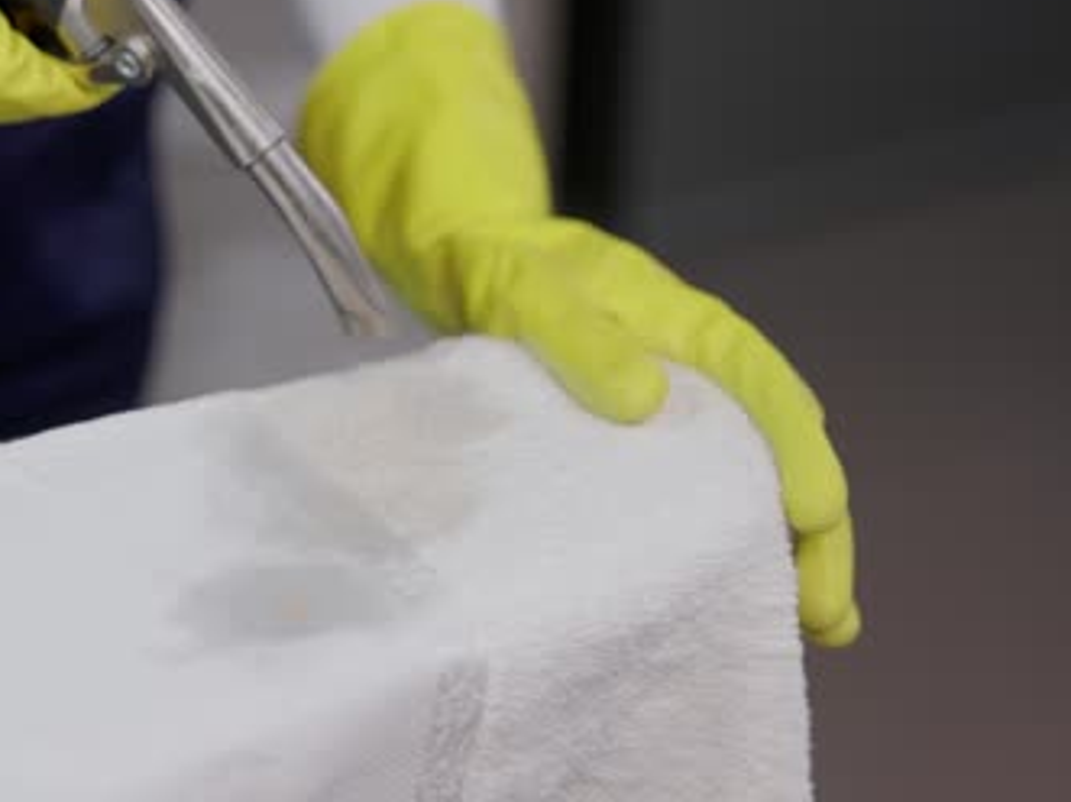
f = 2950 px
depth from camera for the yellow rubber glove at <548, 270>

approximately 90.3 centimetres

